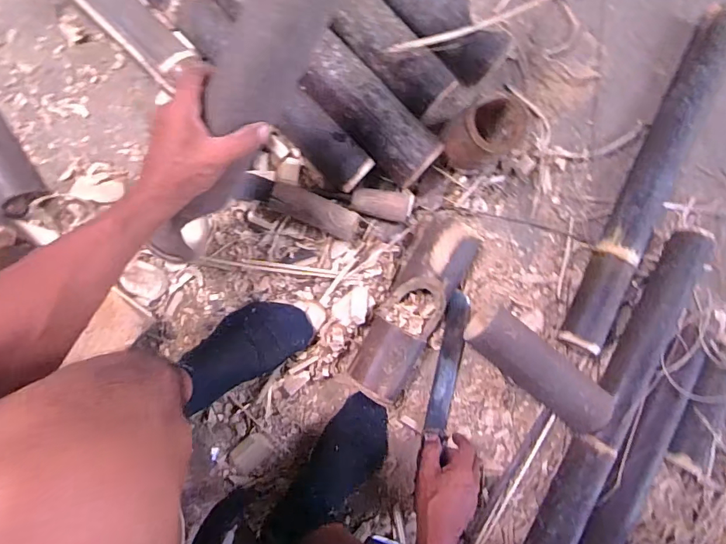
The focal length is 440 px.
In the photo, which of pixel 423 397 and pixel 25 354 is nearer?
pixel 25 354

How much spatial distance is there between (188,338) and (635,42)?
0.861 m

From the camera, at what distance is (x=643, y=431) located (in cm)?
66.0

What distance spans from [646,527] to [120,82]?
102.6 centimetres

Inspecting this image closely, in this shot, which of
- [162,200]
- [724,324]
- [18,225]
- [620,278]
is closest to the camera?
[162,200]

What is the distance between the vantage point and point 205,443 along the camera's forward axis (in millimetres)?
628

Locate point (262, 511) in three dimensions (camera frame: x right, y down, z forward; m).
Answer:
(-0.142, 0.337, 0.633)

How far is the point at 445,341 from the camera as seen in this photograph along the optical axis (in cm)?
67.6

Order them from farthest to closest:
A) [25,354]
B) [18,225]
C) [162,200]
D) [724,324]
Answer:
[724,324], [18,225], [162,200], [25,354]

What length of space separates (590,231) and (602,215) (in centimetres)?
4.6

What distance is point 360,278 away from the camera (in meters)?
0.655

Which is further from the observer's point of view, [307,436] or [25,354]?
[307,436]

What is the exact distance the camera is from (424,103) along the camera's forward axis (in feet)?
2.041

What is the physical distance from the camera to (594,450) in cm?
65.4

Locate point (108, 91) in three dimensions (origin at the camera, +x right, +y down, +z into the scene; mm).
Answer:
(-362, -256, 619)

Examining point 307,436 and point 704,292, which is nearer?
point 307,436

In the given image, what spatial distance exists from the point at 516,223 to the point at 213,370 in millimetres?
499

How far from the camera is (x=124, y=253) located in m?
0.404

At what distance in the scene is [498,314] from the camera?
625mm

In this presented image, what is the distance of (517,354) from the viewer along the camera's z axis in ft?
2.009

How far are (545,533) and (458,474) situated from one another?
19.4 centimetres

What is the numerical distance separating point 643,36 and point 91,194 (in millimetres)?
904

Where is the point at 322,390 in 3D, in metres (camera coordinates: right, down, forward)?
(-0.060, 0.175, 0.659)
